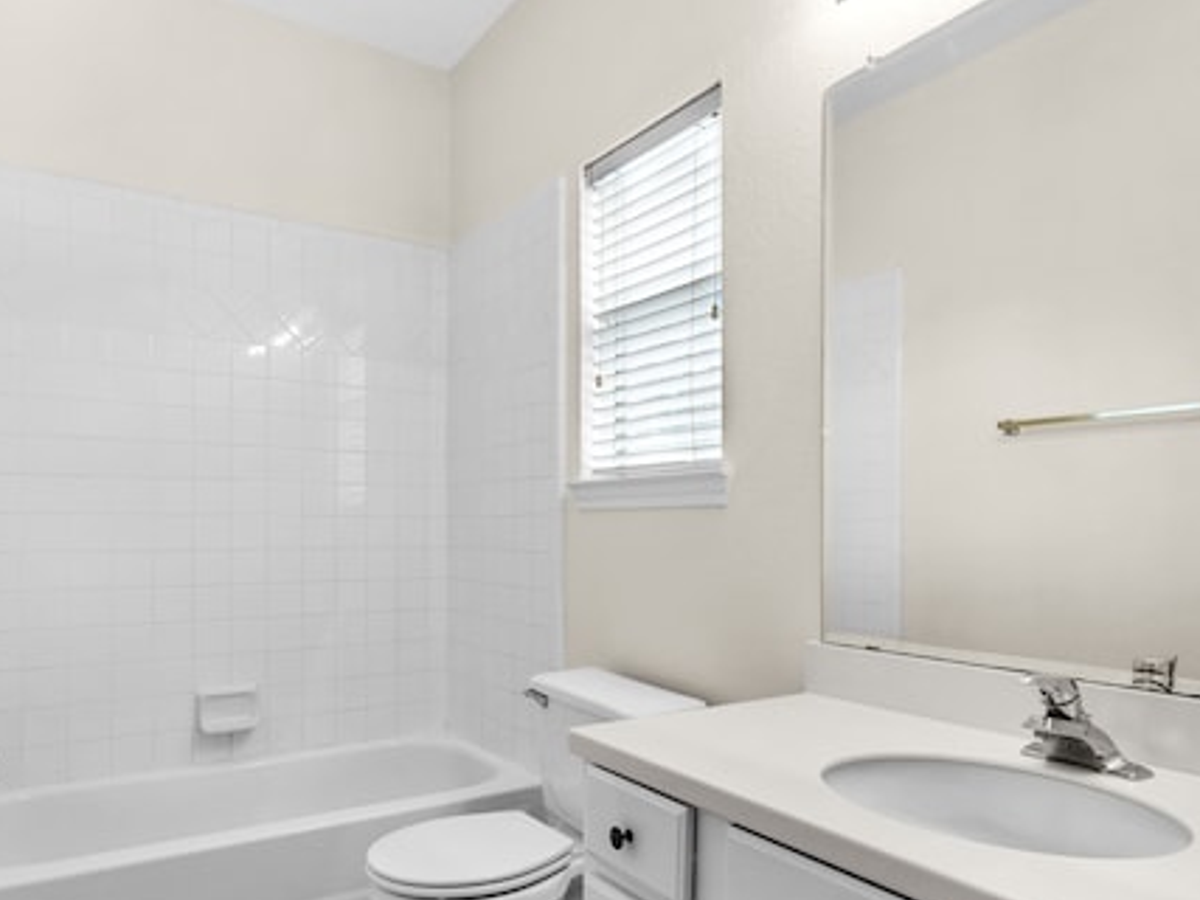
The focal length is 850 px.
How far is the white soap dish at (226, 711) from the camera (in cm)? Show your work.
Edges: (194, 711), (259, 711)
Physical size ≈ 20.9 cm
Apparent size = 259 - 194 = 65 px
Depth = focal length × physical size / apparent size = 850 × 20.9 / 65 = 273.3 cm
